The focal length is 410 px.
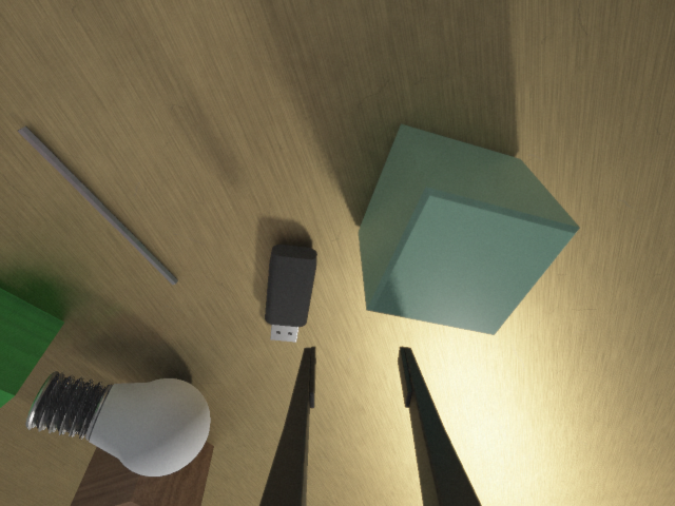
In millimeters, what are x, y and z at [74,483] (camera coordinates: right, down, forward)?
(-184, 161, 284)

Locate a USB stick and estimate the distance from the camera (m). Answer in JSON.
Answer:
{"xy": [289, 290], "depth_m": 0.164}

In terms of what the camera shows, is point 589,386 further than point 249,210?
Yes

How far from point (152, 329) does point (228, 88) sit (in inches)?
4.71

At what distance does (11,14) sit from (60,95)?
2.2 centimetres

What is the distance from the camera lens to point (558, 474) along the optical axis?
0.291 metres

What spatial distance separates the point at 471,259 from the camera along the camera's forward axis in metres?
0.110

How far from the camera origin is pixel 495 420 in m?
0.244

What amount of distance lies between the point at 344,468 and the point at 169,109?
252 mm

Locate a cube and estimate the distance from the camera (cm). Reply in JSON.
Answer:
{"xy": [457, 233], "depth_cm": 10.4}

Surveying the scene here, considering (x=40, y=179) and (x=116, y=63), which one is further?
(x=40, y=179)

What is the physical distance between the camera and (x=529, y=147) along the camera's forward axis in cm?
13.7

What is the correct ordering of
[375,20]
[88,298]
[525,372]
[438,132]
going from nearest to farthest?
[375,20], [438,132], [88,298], [525,372]

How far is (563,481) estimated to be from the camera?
0.298 m

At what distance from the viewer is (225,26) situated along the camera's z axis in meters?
0.113

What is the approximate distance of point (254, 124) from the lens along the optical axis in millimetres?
130

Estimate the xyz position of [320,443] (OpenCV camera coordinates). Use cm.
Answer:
(-1.1, 12.0, 25.7)

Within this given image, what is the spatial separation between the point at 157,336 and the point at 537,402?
208 millimetres

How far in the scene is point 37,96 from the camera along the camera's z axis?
12.4cm

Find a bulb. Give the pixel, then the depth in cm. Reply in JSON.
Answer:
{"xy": [128, 420], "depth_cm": 18.0}
